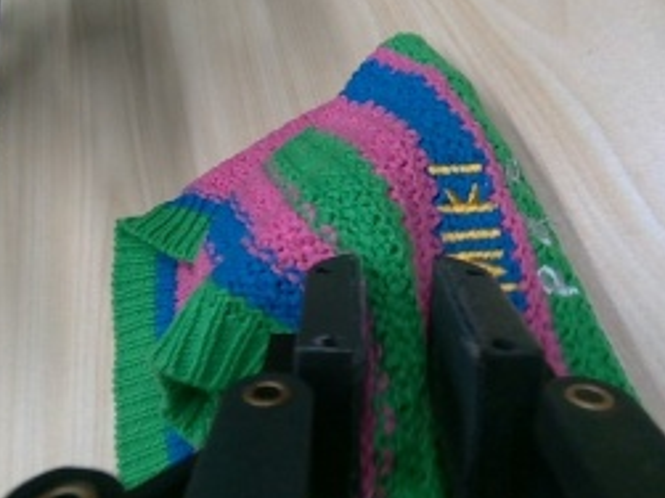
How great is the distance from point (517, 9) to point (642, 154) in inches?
2.66

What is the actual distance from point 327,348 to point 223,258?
71 mm

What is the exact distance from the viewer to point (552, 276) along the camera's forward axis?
0.371 ft

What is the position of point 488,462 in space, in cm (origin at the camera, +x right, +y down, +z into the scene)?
(2.1, 2.8, 7.5)

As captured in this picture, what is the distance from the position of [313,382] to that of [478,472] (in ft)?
0.08

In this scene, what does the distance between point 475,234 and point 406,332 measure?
0.03 metres

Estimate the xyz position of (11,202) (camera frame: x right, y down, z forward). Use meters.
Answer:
(-0.140, -0.020, 0.250)

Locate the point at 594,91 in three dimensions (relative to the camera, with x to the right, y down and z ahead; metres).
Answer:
(0.075, -0.045, 0.164)

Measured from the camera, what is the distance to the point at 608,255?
0.470 feet

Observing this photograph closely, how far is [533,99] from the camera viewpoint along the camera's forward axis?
0.560 feet

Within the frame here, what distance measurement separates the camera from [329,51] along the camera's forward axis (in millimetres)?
213

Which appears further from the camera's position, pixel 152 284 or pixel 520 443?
pixel 152 284

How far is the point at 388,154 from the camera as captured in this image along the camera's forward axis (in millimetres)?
144

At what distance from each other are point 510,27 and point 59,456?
200mm

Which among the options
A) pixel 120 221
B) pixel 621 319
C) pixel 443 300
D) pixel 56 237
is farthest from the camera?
pixel 56 237

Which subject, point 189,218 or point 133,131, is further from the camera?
point 133,131

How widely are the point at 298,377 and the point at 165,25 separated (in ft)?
0.76

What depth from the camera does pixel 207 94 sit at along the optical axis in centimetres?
23.0

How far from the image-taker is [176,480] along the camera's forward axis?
0.07m

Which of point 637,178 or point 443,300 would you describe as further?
point 637,178

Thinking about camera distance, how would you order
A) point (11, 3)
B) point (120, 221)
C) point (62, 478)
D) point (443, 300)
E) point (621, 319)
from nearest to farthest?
point (62, 478), point (443, 300), point (621, 319), point (120, 221), point (11, 3)

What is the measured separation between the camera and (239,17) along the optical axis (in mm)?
242

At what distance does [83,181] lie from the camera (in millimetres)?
237
